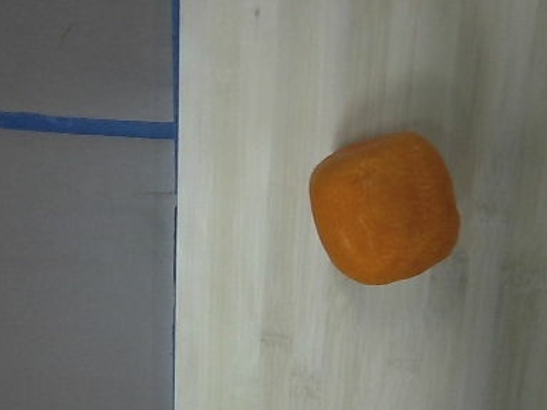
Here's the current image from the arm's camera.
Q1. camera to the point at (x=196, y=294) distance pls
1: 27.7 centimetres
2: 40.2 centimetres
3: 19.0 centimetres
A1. 2

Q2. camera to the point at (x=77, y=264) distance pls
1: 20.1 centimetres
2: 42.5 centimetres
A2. 2

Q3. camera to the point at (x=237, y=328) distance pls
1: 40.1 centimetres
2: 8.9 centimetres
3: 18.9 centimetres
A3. 1

